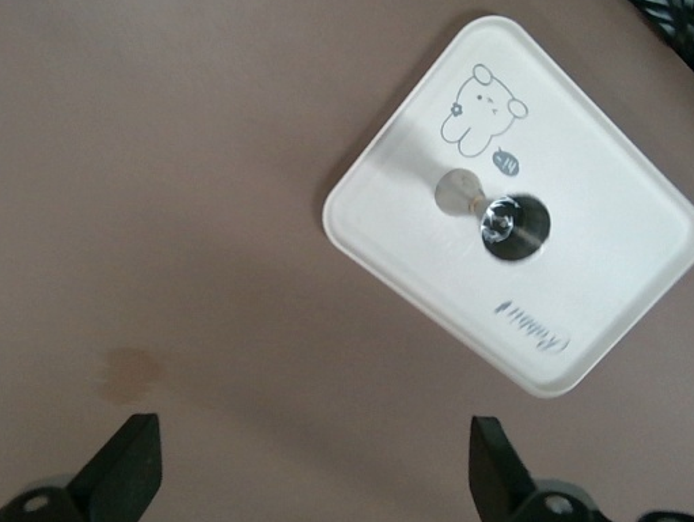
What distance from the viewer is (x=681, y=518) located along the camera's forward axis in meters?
0.10

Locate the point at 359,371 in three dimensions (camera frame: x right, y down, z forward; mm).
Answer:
(11, 102, 490)

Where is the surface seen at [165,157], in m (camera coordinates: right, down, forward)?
(-0.140, -0.080, 0.403)

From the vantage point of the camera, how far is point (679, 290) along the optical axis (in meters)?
0.51

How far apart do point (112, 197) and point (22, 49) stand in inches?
4.64

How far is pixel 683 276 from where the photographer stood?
1.643 feet

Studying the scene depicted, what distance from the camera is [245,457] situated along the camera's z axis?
505 millimetres

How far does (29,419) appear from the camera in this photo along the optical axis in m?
0.46

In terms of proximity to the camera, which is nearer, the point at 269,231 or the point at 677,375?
the point at 269,231

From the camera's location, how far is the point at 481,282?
0.47 metres

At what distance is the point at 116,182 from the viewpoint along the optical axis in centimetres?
40.4

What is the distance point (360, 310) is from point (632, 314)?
0.27m

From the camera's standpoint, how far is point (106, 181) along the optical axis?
0.40 metres

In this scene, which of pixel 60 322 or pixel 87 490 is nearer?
pixel 87 490

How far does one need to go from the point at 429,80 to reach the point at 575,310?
0.26 metres

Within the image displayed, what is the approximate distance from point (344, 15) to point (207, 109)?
0.12m

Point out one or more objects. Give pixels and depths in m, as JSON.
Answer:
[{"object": "tray", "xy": [615, 311], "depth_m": 0.502}]

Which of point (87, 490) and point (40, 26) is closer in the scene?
point (87, 490)
